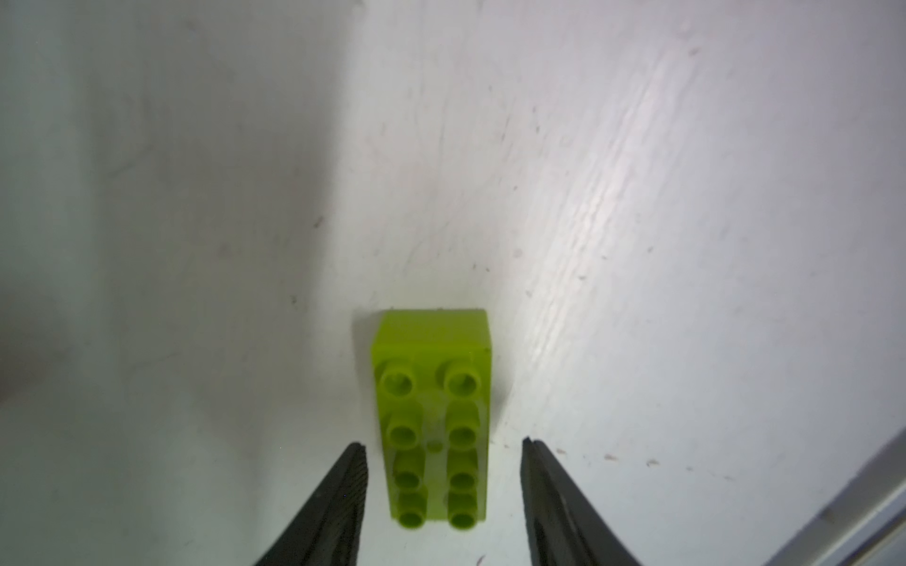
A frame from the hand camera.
up or down in the picture so the gripper points at the lime brick near (433, 421)
up
I'd like the distance from the camera to the lime brick near (433, 421). Measure in m. Roughly is fine. Leave out the unit.
0.09
